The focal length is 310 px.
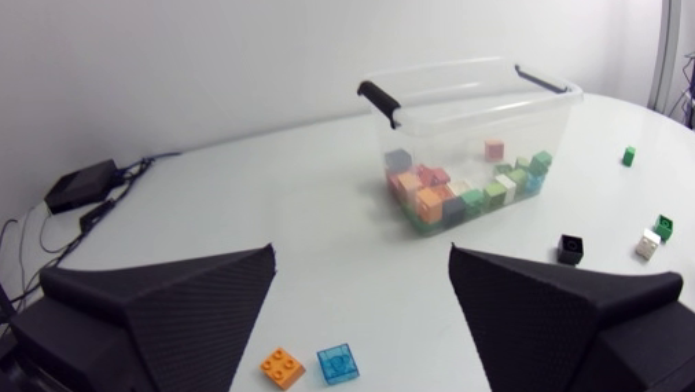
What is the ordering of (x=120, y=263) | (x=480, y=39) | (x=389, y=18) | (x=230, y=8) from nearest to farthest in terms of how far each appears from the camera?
(x=120, y=263)
(x=230, y=8)
(x=389, y=18)
(x=480, y=39)

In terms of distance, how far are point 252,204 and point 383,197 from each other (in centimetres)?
22.1

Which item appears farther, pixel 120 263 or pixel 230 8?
pixel 230 8

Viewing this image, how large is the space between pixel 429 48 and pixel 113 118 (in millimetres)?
837

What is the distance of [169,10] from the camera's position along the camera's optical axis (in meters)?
0.517

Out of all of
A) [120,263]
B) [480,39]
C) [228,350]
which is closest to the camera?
[228,350]

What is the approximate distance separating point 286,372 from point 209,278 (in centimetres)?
23.9

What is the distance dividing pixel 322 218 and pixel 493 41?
0.640 m

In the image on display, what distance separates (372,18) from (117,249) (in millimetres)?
710

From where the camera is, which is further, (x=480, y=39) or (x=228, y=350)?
(x=480, y=39)

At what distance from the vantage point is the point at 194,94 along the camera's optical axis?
2.132ft

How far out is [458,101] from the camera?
0.466m

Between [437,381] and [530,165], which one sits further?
[530,165]

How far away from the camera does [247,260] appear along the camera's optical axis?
9.6 centimetres

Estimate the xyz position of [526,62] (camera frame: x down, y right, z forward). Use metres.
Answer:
(-0.374, 0.512, 0.724)

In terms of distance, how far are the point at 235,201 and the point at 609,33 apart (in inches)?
48.97

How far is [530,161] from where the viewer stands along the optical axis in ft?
1.230

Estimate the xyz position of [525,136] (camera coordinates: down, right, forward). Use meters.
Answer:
(-0.071, 0.221, 0.338)

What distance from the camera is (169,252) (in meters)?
0.438

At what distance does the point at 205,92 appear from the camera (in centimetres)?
65.4

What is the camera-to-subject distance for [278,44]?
0.621m

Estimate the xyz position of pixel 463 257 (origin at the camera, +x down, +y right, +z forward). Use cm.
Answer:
(2.3, 4.2, 10.7)

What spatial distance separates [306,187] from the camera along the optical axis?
532 millimetres
